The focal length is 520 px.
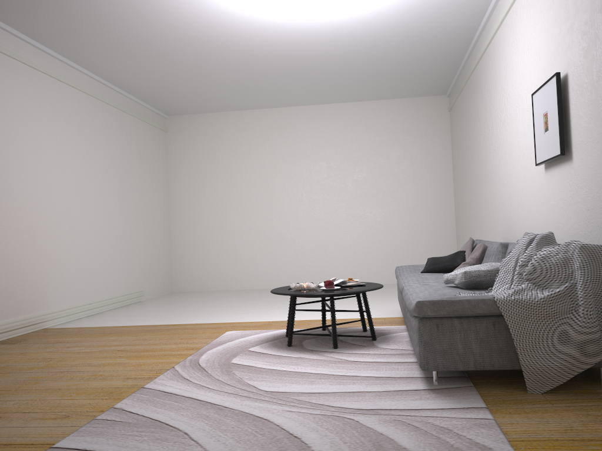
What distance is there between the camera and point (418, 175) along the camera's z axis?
355 inches

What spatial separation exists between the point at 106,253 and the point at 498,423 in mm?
6178

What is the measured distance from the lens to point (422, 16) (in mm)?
5644

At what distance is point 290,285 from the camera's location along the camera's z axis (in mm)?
4351

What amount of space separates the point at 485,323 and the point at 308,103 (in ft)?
22.7

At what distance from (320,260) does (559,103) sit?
6.02 meters

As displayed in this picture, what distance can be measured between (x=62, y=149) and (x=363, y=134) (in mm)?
4835

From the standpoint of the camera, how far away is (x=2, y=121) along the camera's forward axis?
208 inches

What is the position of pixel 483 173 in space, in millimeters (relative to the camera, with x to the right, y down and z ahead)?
(2001, -651, 6446)

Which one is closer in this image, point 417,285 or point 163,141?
point 417,285

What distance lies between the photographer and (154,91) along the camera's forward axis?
7921 mm

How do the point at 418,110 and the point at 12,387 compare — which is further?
the point at 418,110

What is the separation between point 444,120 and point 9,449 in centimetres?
804

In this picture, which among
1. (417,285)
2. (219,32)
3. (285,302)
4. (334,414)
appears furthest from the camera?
(285,302)

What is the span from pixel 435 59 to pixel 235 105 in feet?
11.8

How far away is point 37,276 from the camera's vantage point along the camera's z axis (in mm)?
5711

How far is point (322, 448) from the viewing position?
2.11 m

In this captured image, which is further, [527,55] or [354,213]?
[354,213]

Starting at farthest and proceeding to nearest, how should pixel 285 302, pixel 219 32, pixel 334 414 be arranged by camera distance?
pixel 285 302, pixel 219 32, pixel 334 414

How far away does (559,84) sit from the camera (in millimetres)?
3573

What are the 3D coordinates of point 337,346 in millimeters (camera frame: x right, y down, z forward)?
(117, 918, 3959)

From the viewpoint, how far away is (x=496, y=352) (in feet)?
9.21

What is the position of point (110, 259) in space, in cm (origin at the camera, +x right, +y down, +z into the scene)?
(-296, 47, 730)
